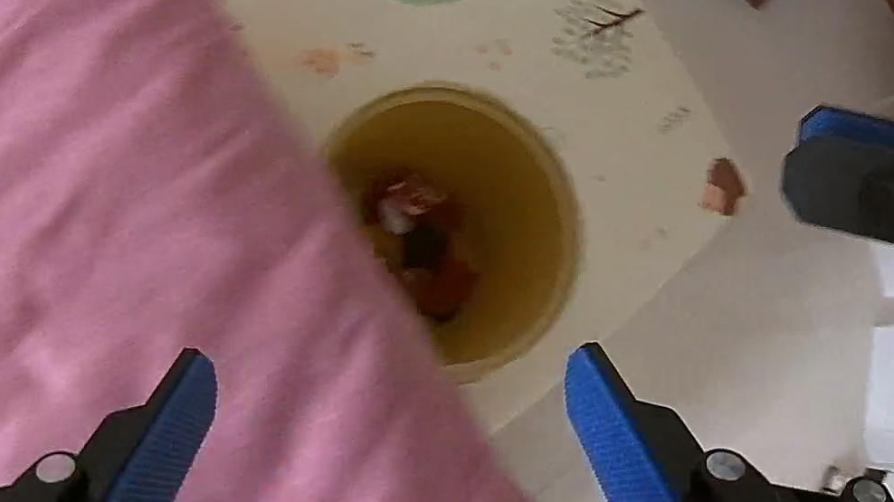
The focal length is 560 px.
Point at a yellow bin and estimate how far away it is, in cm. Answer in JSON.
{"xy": [461, 140], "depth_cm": 62.2}
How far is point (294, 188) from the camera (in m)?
0.252
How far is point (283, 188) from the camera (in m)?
0.248
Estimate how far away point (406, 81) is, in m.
0.831
